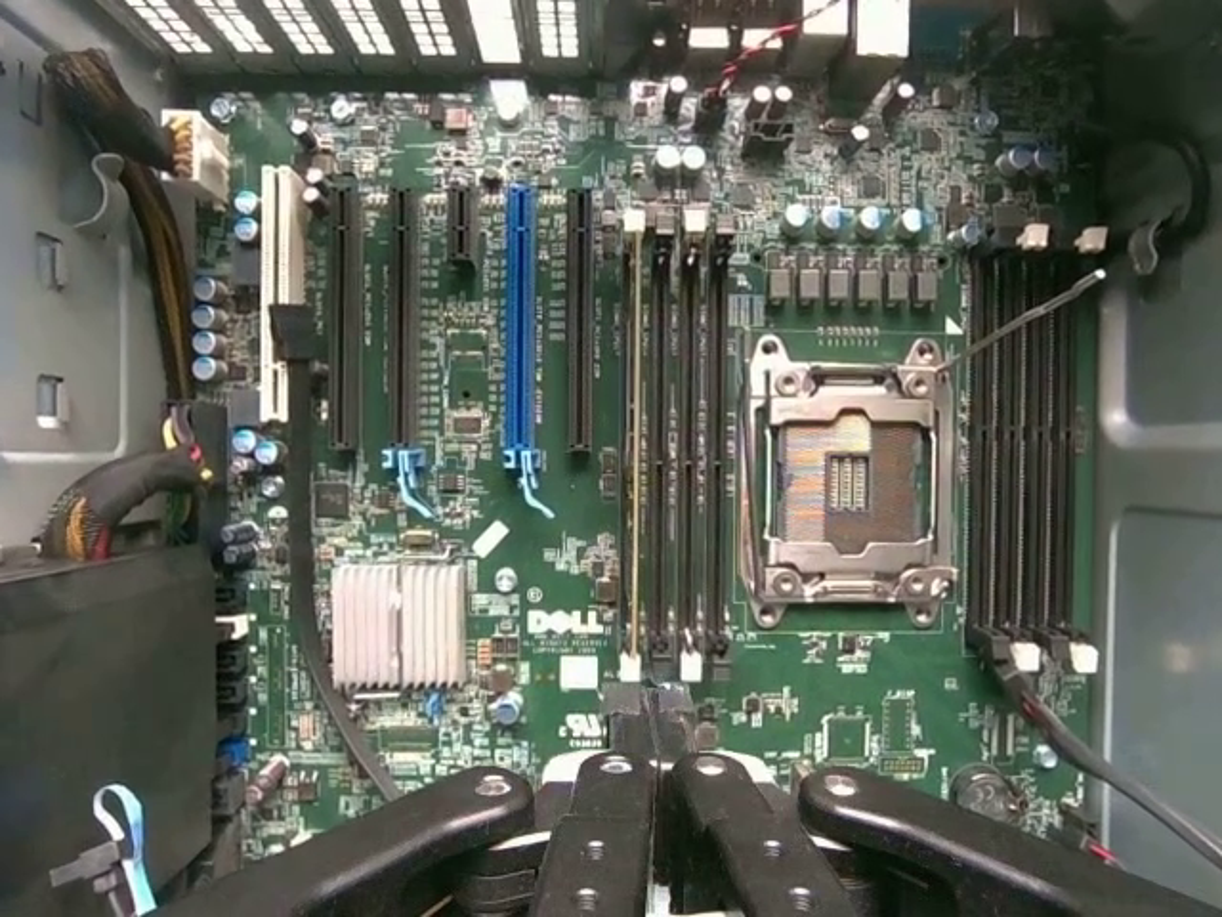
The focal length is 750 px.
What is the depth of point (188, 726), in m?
0.229
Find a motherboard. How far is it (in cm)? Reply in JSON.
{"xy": [655, 425], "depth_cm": 27.0}
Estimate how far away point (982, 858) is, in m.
0.086
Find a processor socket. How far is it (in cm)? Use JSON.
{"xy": [846, 467], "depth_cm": 27.0}
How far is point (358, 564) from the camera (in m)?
0.270
